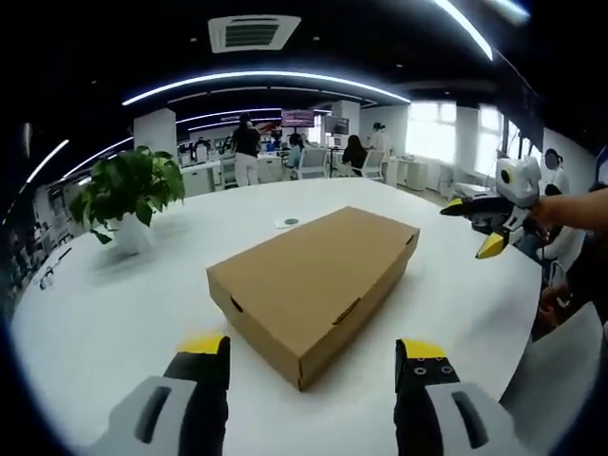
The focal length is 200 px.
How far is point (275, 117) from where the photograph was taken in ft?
17.07

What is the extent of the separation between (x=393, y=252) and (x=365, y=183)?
0.90m

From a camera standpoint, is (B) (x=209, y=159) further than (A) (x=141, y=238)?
Yes

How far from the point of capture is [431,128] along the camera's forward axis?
3533mm

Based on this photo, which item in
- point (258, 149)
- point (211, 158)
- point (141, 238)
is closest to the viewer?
point (141, 238)

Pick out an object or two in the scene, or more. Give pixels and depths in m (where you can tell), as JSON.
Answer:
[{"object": "brown cardboard shoe box", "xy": [318, 280], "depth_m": 0.199}, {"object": "potted green plant", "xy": [128, 195]}, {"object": "small round disc", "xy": [289, 222], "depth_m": 0.558}, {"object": "white table", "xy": [114, 304]}]

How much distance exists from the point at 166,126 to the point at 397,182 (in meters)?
6.09

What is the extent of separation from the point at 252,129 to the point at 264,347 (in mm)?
2832

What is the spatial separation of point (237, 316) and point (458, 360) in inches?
11.16

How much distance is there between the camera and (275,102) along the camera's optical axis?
191.24 inches

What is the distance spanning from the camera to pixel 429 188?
3.99 m

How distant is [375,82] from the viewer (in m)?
3.32

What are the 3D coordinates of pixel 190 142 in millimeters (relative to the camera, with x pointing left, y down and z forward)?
(3638, -3102, 4497)

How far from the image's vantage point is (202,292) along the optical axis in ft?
1.00

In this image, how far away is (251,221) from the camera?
0.57 metres

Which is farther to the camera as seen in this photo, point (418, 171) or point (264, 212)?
point (418, 171)

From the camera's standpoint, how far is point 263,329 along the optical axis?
0.15 meters

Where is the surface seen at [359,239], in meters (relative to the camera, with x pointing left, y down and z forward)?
(-0.065, -0.011, 0.276)
